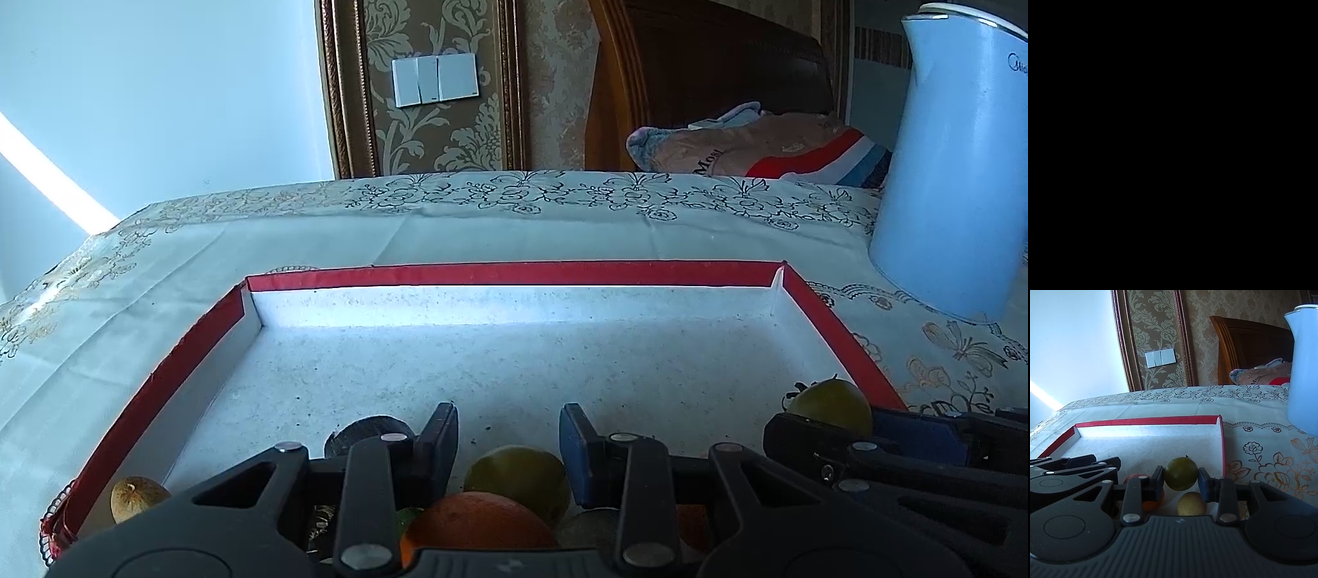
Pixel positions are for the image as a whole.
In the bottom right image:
* **camera-to-green round fruit at x=1181, y=477 distance:** 13.0 cm
* **lens-to-spot at x=1084, y=443 distance:** 31.6 cm
* **the spot at x=1122, y=343 range from camera:** 74.8 cm
